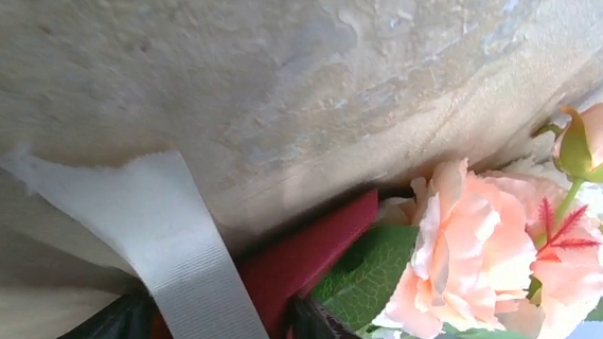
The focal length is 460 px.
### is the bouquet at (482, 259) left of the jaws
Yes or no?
No

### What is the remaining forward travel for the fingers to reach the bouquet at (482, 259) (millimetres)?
17 millimetres

